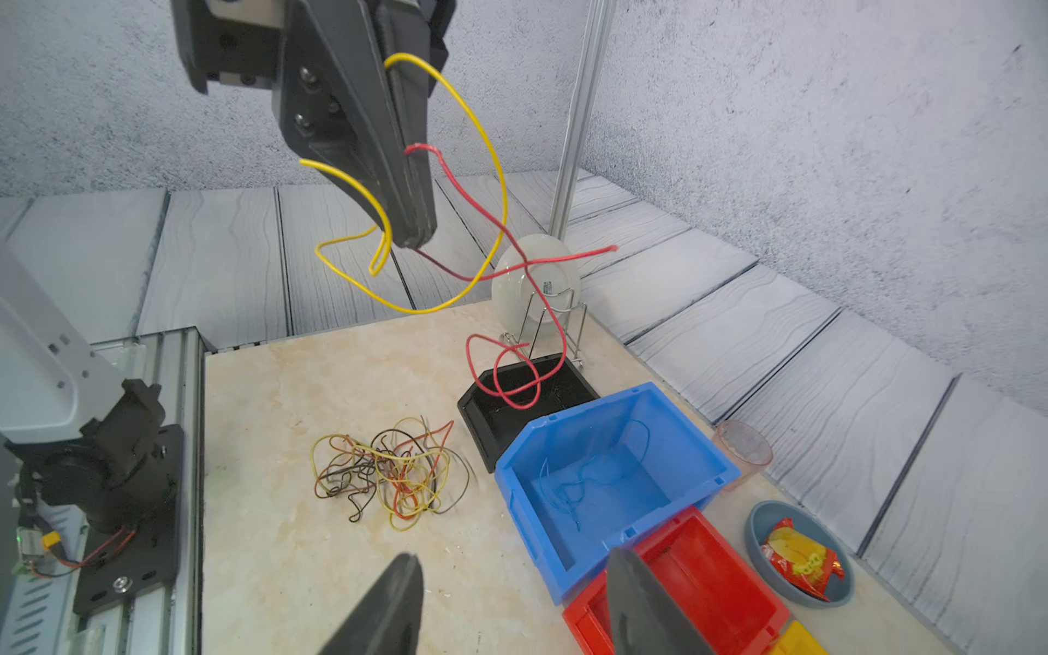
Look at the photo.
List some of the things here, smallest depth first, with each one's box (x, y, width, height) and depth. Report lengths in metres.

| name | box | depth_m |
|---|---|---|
| red plastic bin | [563, 507, 227, 148] | 0.394 |
| red yellow snack packet | [761, 518, 84, 84] | 0.418 |
| gray bowl | [744, 501, 111, 108] | 0.472 |
| blue plastic bin | [495, 383, 245, 222] | 0.496 |
| clear plastic container | [713, 420, 60, 72] | 0.517 |
| black plastic bin | [457, 353, 142, 120] | 0.549 |
| white plate | [492, 234, 89, 107] | 0.594 |
| metal plate stand | [500, 288, 88, 82] | 0.647 |

